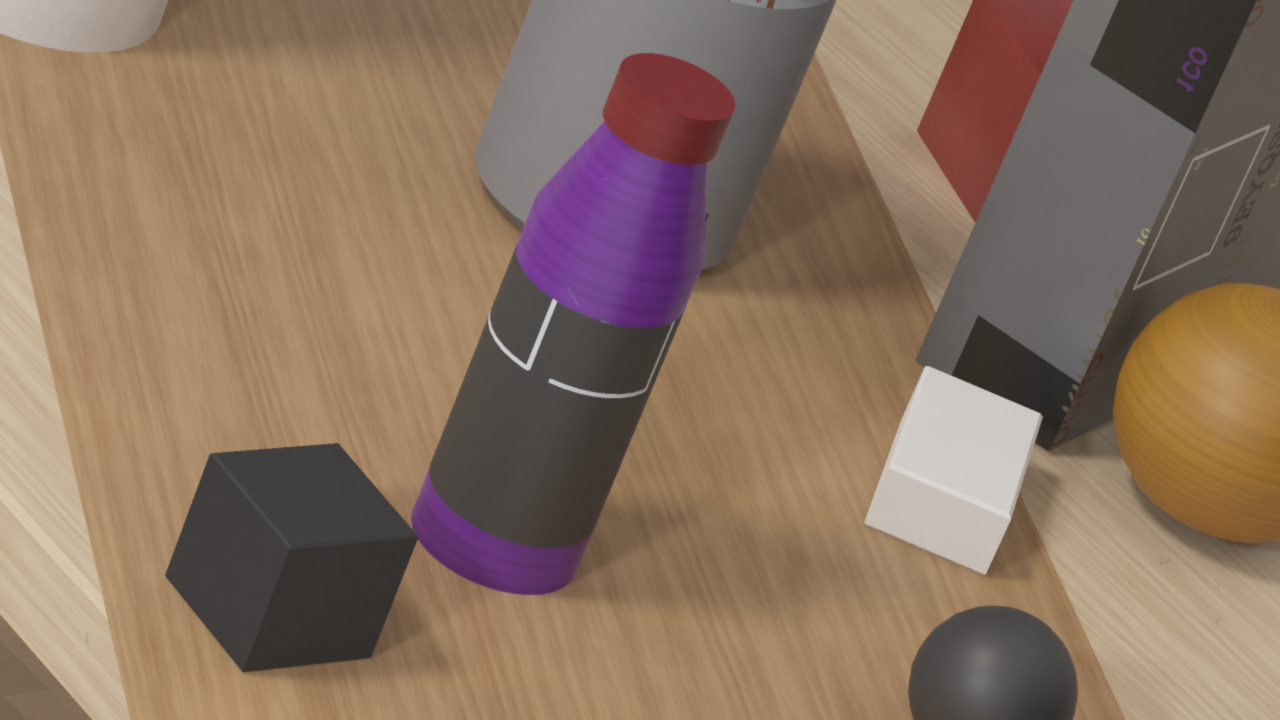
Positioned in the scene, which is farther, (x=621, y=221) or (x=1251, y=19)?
(x=1251, y=19)

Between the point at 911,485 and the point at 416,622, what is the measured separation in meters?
0.170

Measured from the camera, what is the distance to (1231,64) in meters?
1.477

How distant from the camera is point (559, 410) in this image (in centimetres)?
135.0

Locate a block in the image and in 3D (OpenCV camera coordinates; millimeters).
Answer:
(954, 470), at (85, 30, 1467)

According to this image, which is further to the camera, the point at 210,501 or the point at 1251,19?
the point at 1251,19

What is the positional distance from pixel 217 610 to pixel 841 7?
0.488m

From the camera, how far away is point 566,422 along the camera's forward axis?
53.22 inches

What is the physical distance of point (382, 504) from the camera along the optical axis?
1.318m

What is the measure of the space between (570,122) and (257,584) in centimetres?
25.6

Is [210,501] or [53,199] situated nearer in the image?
[210,501]

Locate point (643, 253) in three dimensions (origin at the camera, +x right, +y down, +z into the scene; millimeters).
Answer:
(1, -26, 1330)

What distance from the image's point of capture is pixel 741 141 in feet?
4.982

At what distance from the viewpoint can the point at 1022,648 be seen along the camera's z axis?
1360 millimetres

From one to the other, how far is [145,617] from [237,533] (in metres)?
0.032

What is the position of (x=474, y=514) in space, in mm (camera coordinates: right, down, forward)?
(-42, 39, 1369)

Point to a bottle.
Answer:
(576,336)

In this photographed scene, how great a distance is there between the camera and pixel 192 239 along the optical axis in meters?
1.472

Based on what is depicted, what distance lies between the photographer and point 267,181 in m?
1.513
